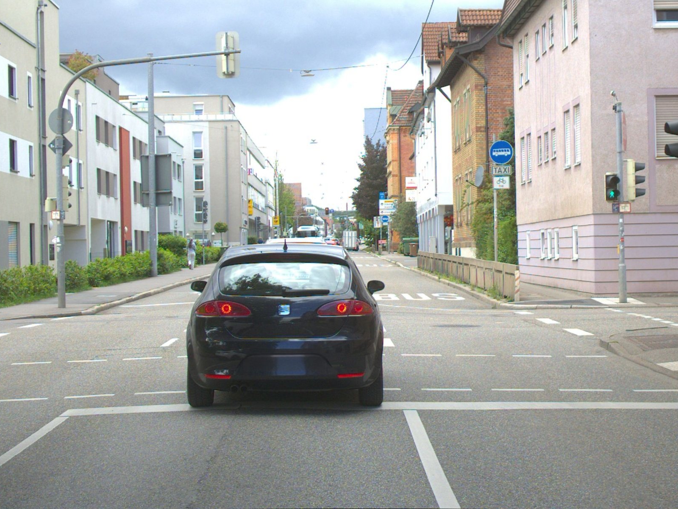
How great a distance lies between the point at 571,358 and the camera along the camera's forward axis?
18.4 meters

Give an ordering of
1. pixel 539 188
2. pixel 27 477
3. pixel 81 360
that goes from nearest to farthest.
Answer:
pixel 27 477 < pixel 81 360 < pixel 539 188

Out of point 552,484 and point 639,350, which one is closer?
point 552,484

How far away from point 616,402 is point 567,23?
78.9 feet

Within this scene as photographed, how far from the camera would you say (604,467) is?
9.65 metres

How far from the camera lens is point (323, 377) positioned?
11844mm

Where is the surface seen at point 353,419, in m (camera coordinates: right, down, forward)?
(0.12, 1.37, 12.16)

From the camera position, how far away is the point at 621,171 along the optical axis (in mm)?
31600

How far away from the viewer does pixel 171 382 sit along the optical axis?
604 inches

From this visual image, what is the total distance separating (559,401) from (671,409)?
3.54 ft

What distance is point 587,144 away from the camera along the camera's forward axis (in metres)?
33.8

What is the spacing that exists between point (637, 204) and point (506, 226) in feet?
67.0

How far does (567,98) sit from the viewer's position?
3685cm

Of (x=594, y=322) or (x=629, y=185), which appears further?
(x=629, y=185)

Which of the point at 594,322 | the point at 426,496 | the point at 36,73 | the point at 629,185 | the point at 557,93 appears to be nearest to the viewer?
the point at 426,496

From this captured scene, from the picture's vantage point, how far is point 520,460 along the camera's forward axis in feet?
32.9

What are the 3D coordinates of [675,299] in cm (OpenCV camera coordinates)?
(716, 95, 3084)

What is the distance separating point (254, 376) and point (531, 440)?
2.36 m

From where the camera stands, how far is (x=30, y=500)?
28.6 feet

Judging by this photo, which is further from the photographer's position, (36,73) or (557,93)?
(36,73)

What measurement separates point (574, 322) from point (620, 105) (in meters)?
8.06

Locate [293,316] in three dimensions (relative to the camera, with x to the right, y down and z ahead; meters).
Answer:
(-0.38, 0.50, 11.94)

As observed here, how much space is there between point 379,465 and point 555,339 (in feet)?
38.8
